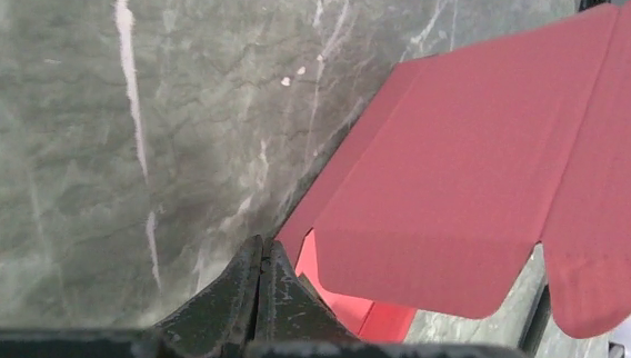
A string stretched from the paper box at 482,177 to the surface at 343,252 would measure 0.052 m.
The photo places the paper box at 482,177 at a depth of 0.154 m.
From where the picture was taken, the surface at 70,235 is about 0.145 m away.
